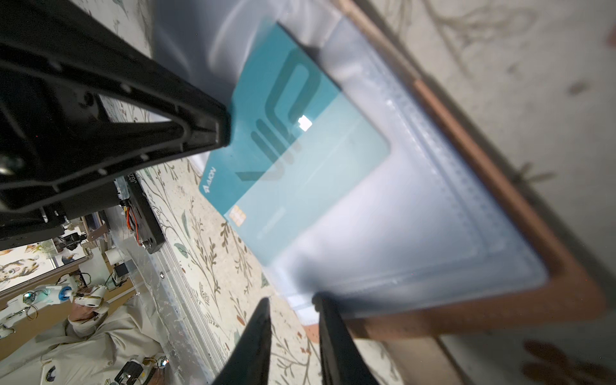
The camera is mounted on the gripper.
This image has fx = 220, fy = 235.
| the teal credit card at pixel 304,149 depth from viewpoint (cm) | 7.2 |
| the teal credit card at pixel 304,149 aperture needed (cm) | 5.6 |
